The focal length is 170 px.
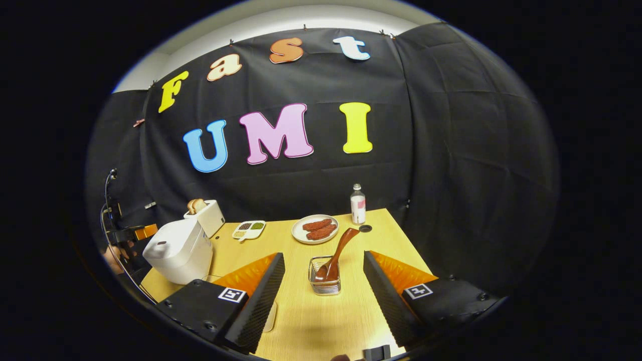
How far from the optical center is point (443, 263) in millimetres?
624

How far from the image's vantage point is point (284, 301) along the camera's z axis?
314 millimetres

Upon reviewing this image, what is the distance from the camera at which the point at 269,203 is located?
2.828 feet

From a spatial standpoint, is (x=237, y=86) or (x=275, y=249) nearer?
(x=275, y=249)

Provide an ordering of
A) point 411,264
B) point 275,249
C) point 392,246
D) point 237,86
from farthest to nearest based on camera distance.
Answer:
point 237,86 → point 275,249 → point 392,246 → point 411,264

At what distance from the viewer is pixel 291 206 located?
0.871 metres

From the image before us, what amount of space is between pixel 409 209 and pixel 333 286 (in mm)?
800

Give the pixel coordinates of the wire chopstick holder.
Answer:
(325, 281)

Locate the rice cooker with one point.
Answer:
(178, 248)

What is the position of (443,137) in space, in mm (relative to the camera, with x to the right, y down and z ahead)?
(614, -273, 604)

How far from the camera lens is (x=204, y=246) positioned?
1.453 feet

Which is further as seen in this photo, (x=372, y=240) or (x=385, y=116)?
(x=385, y=116)

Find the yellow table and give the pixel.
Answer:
(301, 321)

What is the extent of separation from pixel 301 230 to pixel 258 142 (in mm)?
534

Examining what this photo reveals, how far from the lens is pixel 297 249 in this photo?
0.549 m

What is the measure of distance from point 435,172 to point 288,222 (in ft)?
2.690

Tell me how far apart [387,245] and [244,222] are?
70.8 centimetres

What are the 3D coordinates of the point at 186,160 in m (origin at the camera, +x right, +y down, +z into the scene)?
(-0.841, -0.173, 0.715)

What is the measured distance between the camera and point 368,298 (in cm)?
29.4

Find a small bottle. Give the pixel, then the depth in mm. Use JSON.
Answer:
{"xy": [358, 204], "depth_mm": 614}

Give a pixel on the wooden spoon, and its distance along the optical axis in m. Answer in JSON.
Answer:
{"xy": [339, 253], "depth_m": 0.374}

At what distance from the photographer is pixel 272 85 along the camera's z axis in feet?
2.161
